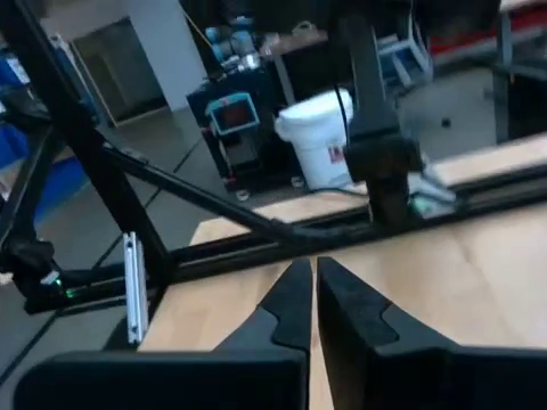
front-most of the point at (405,287), the point at (313,105):
point at (405,287)
nearer of the point at (174,216) and the point at (2,388):
point at (2,388)
camera-to-point at (239,160) distance (centimeters):
287
measured depth of the point at (532,30) (centimeters):
365
spatial distance the point at (174,216) to the point at (532,30) (centimeters):
391
measured depth of the point at (427,114) (centimeters):
316
true distance the point at (2,388) to the point at (427,114) (centimeters):
344
Distance (the point at (405,287), the point at (239,160)) (centimeters):
252
